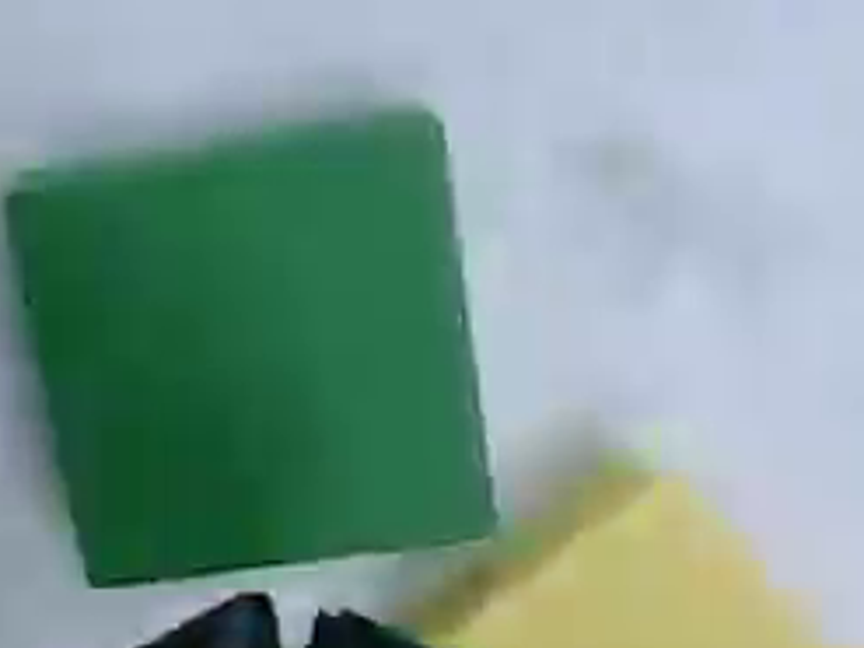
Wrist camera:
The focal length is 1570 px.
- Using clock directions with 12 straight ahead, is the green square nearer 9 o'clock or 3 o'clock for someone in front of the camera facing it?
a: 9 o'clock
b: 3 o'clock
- b
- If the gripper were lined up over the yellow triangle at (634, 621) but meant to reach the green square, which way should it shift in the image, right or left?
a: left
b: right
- a
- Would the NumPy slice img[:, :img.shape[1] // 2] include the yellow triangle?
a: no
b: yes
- a
